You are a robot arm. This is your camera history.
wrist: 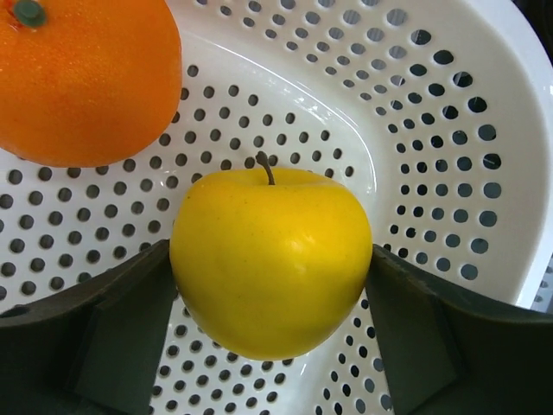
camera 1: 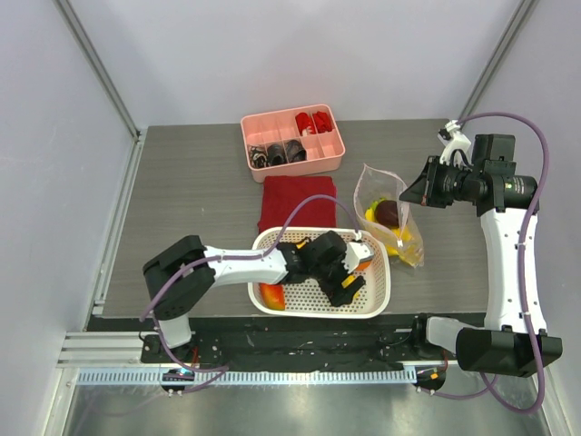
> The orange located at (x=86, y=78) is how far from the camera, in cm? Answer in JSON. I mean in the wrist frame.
{"result_cm": 9.4}
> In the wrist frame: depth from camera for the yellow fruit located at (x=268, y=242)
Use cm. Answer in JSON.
{"result_cm": 9.8}
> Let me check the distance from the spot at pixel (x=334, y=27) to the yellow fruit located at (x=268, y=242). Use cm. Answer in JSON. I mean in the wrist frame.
{"result_cm": 9.2}
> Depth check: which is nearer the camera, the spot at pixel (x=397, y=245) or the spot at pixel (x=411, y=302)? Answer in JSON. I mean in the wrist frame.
{"result": "spot at pixel (x=411, y=302)"}
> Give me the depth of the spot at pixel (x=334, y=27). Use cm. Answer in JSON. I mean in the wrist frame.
{"result_cm": 13.3}
